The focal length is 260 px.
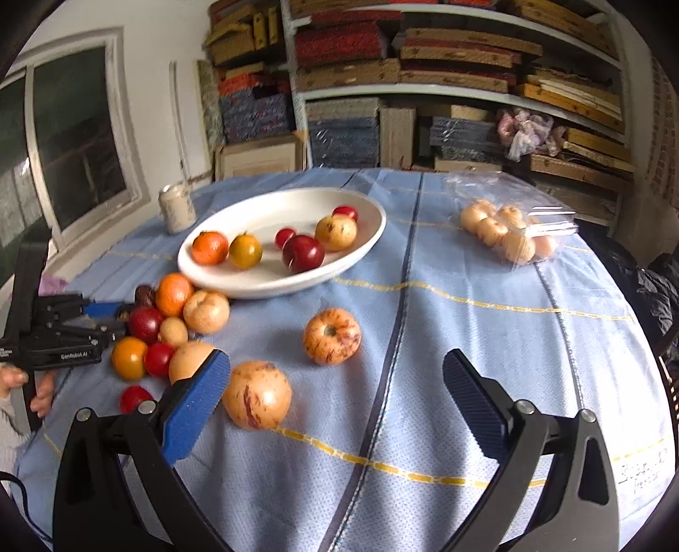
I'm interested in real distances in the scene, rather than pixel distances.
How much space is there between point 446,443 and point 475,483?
3.3cm

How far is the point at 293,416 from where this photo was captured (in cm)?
14.9

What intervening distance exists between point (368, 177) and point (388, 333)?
466 millimetres

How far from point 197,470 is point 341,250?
0.801 feet

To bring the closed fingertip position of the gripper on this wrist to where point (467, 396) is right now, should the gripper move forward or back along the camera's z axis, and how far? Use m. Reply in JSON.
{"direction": "back", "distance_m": 0.046}

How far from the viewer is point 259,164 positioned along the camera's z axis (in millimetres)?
1373

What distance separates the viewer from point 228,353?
19.6 cm

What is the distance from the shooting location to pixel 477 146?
1.014m

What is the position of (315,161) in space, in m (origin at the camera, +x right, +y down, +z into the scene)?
(-0.112, -0.673, 1.382)

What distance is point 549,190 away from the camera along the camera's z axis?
89.2cm

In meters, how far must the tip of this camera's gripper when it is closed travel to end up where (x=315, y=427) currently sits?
0.058

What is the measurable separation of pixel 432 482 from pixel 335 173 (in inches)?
25.55

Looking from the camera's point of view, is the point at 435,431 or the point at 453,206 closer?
the point at 435,431

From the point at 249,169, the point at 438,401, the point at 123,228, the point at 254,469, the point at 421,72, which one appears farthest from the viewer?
the point at 249,169

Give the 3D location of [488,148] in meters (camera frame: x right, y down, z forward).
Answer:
(0.749, -0.638, 0.997)

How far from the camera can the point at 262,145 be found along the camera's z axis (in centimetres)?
133.9

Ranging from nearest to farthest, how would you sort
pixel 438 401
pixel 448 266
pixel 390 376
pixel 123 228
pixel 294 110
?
pixel 438 401, pixel 390 376, pixel 448 266, pixel 123 228, pixel 294 110

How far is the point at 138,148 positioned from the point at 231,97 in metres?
0.706

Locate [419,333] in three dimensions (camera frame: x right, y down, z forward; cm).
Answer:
(6.6, 4.3, 19.5)

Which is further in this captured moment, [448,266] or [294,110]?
[294,110]

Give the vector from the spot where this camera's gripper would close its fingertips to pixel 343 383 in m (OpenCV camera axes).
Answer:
(0.004, 0.034, 0.038)

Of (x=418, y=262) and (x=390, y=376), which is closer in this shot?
(x=390, y=376)

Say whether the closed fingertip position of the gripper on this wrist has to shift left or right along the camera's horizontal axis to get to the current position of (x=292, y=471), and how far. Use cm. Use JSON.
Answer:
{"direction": "left", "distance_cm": 2.6}

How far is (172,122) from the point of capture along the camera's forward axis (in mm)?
1123

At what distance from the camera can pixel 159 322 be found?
0.200 m

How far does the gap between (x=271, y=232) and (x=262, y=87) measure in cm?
159.2

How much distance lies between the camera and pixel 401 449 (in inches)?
4.93
